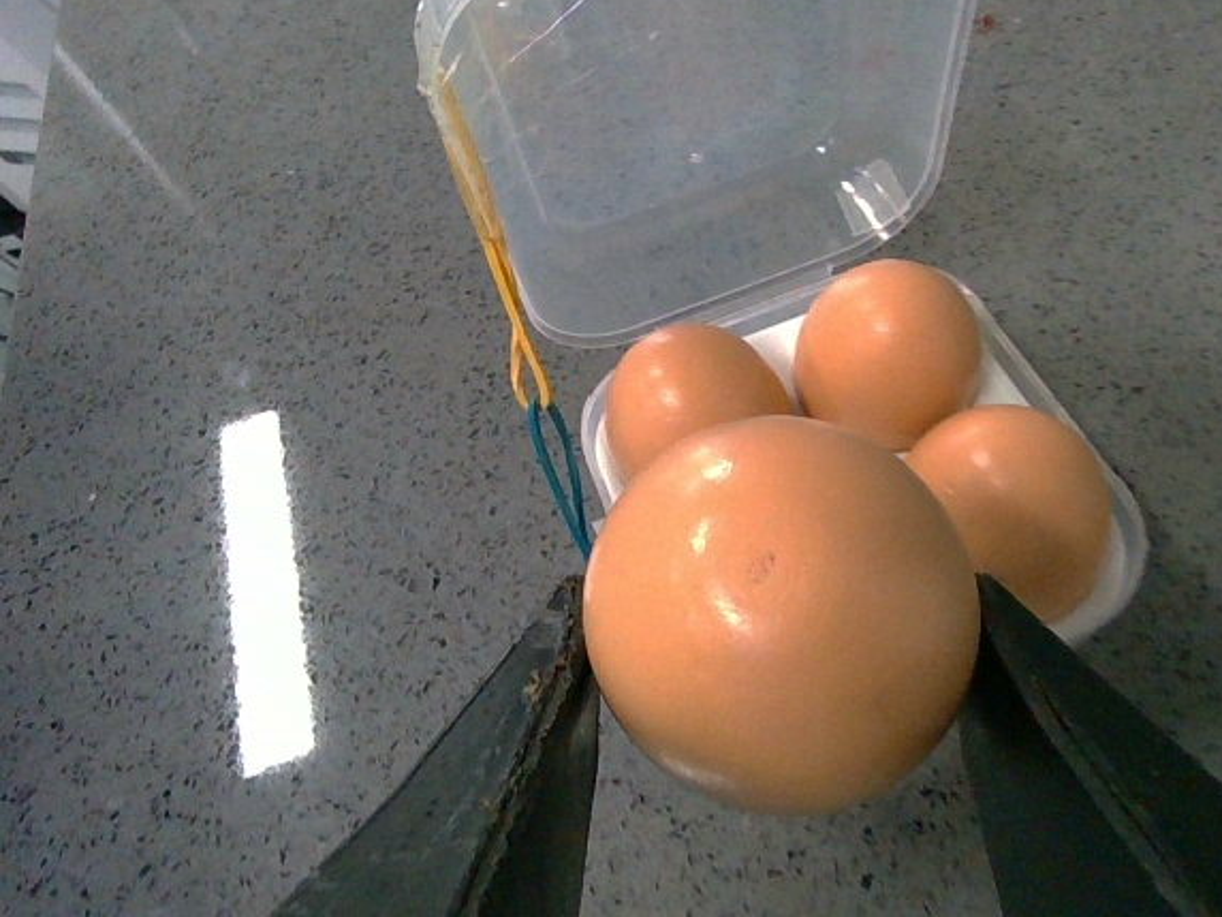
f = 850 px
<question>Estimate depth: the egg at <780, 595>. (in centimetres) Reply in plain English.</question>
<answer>In camera coordinates, the egg at <780, 595> has a depth of 7.7 cm.</answer>
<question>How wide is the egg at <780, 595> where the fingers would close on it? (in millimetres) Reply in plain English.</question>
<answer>To fit around the egg at <780, 595>, the fingers should spread 39 mm.</answer>
